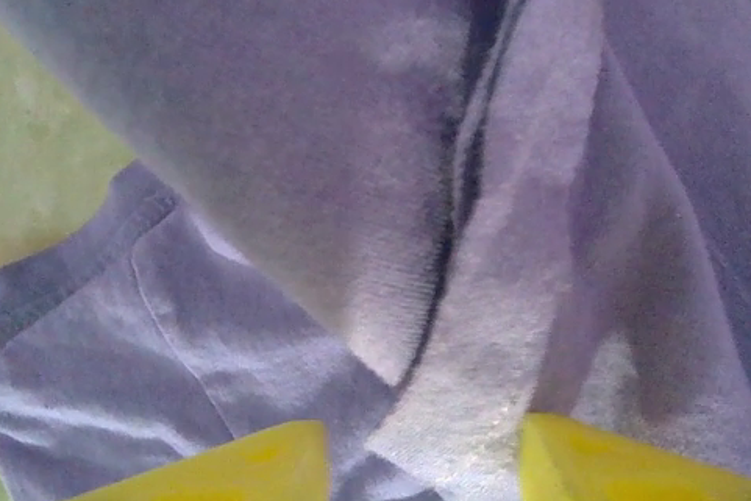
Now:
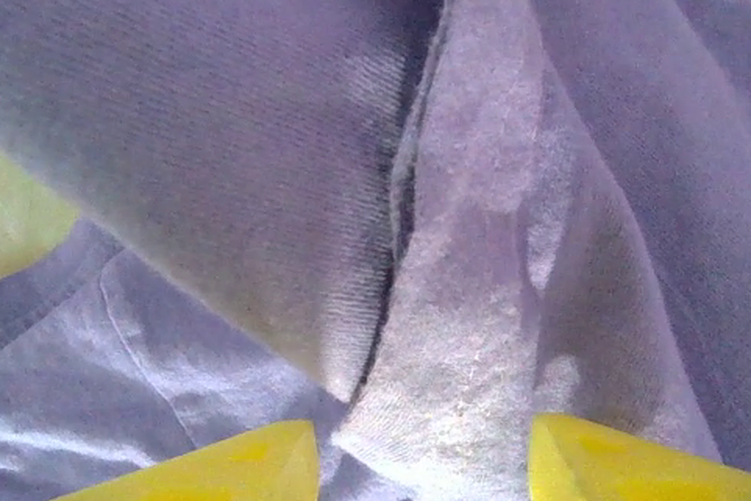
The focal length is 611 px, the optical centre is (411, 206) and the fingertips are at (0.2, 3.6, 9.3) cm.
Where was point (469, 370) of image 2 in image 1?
[522, 353]
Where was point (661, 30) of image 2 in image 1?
[720, 5]
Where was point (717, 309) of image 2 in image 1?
out of view
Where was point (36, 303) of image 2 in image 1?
[66, 280]
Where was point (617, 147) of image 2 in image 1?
[674, 123]
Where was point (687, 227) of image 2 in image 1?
[746, 206]
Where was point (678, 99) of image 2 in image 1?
[738, 75]
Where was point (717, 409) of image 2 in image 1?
out of view
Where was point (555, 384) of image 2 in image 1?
[603, 375]
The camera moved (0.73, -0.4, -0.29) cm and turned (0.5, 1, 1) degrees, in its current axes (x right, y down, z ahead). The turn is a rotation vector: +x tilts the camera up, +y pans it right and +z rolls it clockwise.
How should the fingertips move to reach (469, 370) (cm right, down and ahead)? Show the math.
In image 1: (522, 353)
Lens distortion: small
Corrected for the turn = (522, 353) rotated by (-0.5, -1, -1) degrees = (514, 356)
Parallax in x = 514 - 469 = 45 px
Pixels from centre = 514 - 411 = 103 px
Depth = (focal length * move right - pixels from centre * move ahead) / parallax = (611 * 0.73 - 103 * (-0.29)) / 45 = (446.03 - (-29.87)) / 45 = 475.9 / 45 = 10.6 cm
Right of the camera = (x - centre x) * depth / focal length = (469 - 411) * 10.6 / 611 = 1.0 cm
Down from the camera = (y - centre y) * depth / focal length = (370 - 206) * 10.6 / 611 = 2.8 cm
Offset = (right, down, depth) - fingertips = (1.0, 2.8, 10.6) - (0.2, 3.6, 9.3) = (0.8, -0.8, 1.3) cm
Is that point where the fingertips would close? no
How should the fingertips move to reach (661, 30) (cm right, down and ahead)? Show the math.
In image 1: (720, 5)
Lens distortion: small
Corrected for the turn = (720, 5) rotated by (-0.5, -1, -1) degrees = (702, 7)
Parallax in x = 702 - 661 = 41 px
Pixels from centre = 702 - 411 = 291 px
Depth = (focal length * move right - pixels from centre * move ahead) / parallax = (611 * 0.73 - 291 * (-0.29)) / 41 = (446.03 - (-84.39)) / 41 = 530.42 / 41 = 12.9 cm
Right of the camera = (x - centre x) * depth / focal length = (661 - 411) * 12.9 / 611 = 5.3 cm
Down from the camera = (y - centre y) * depth / focal length = (30 - 206) * 12.9 / 611 = -3.7 cm
Offset = (right, down, depth) - fingertips = (5.3, -3.7, 12.9) - (0.2, 3.6, 9.3) = (5.1, -7.3, 3.6) cm
Is that point where the fingertips would close? no
